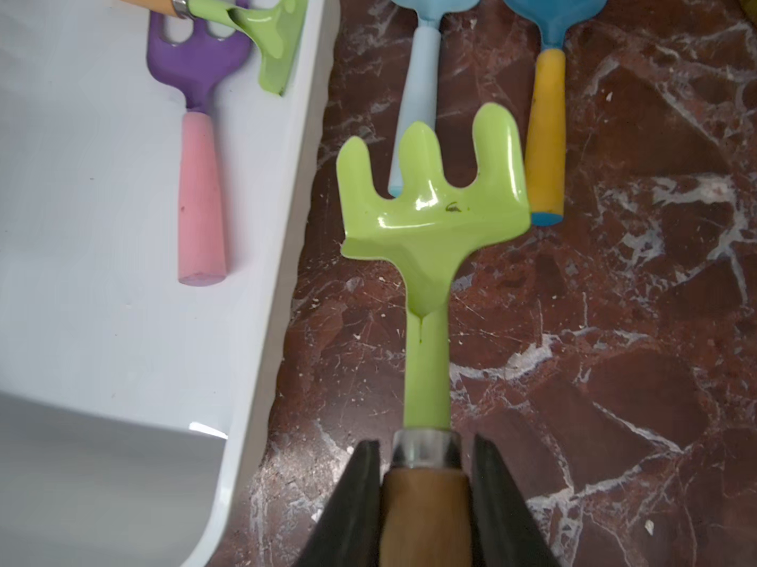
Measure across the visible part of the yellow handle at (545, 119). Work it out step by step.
Actual span: about 9.7 cm
Edges: (543, 212), (548, 50)
Span in pixels = sqrt((548 - 543)^2 + (212 - 50)^2) = 162 px
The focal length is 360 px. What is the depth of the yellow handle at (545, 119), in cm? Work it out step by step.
Distance = focal length * actual span / span in pixels = 360 * 9.7 / 162 = 21.6 cm
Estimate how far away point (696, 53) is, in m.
0.237
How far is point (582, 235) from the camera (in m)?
0.230
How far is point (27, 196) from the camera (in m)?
0.246
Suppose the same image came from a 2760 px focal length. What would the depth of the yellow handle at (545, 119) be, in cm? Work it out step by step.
Distance = focal length * actual span / span in pixels = 2760 * 9.7 / 162 = 165.3 cm
